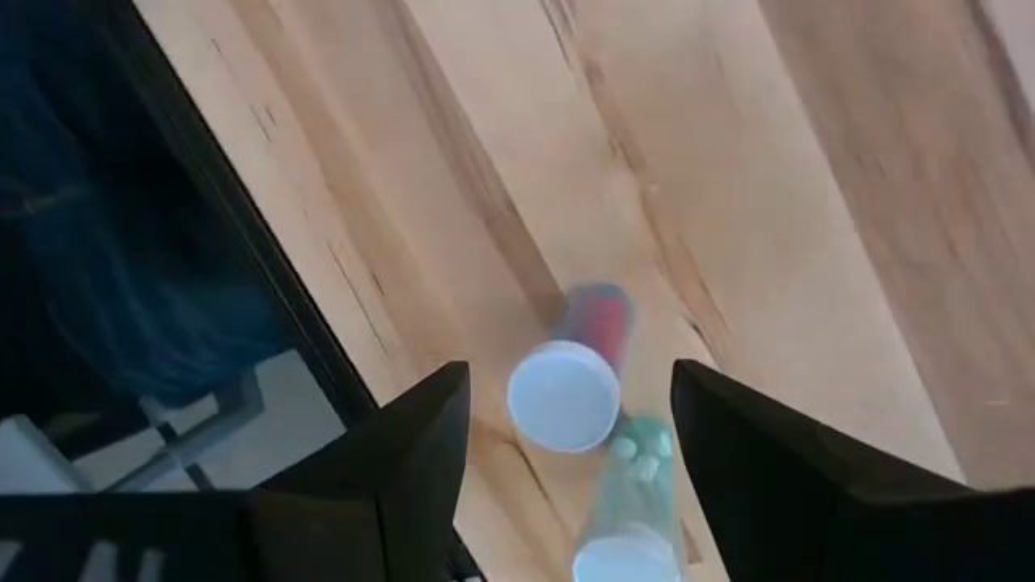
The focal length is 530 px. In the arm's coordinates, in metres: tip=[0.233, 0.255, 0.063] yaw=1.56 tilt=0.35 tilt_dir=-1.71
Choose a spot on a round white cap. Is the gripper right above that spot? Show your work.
Round white cap: pixel (561, 387)
Where the gripper would land: (596, 354)
Offset right in the picture: about -0.008 m
Offset up in the picture: about -0.009 m
Picture right, in the arm's axes = (cos(yaw), sin(yaw)) = (cos(1.56), sin(1.56)) = (0.011, 1.000)
Picture up, in the arm's axes = (-sin(yaw), cos(yaw)) = (-1.000, 0.011)
Move = offset right * picture right + offset up * picture up = -0.008 * (0.011, 1.000) + (-0.009) * (-1.000, 0.011) = (0.009, -0.008) m
Target = tip + move = (0.233, 0.255) + (0.009, -0.008) = (0.242, 0.247) m
Length of the move = sqrt(0.009^2 + (-0.008)^2) = 0.012 m
Lined up (within 0.02 m)? 0.012 < 0.02, so yes
